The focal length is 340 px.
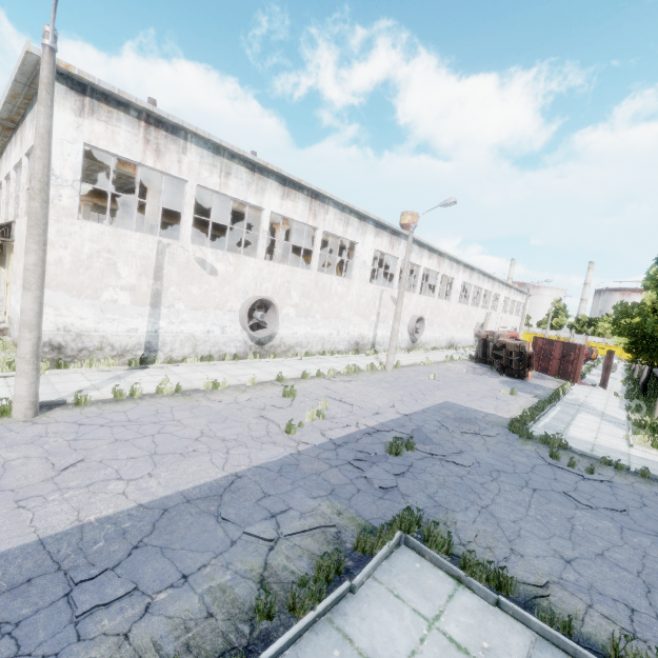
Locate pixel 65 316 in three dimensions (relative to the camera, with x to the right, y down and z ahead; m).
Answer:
(-9.44, -0.46, 12.07)

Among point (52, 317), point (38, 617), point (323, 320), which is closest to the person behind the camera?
point (38, 617)

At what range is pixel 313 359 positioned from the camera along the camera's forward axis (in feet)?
68.6

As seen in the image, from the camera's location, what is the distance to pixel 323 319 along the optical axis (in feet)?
73.1

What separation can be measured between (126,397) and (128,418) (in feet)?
5.66

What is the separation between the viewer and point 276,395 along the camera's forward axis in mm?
12714

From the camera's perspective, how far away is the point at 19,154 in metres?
15.0

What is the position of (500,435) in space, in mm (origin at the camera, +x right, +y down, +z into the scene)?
(6139, 3794, 12065)

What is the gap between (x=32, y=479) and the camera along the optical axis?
6040mm

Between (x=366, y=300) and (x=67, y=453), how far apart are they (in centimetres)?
2086

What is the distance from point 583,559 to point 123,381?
13348 mm

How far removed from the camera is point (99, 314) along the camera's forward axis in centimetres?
1283

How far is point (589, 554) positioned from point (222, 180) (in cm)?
1736

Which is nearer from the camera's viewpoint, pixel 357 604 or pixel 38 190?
pixel 357 604

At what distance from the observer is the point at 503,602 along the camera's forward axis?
187 inches

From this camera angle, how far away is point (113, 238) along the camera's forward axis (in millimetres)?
12732

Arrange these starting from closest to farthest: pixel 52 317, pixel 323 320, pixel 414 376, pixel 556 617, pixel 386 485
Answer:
pixel 556 617 → pixel 386 485 → pixel 52 317 → pixel 414 376 → pixel 323 320

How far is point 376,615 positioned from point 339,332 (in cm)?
1965

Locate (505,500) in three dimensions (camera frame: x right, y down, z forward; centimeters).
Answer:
(403, 391, 770)

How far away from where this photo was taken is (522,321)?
44.9 metres

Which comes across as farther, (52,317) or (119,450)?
(52,317)

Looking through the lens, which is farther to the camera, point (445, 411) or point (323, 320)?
point (323, 320)

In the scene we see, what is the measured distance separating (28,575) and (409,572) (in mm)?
5128
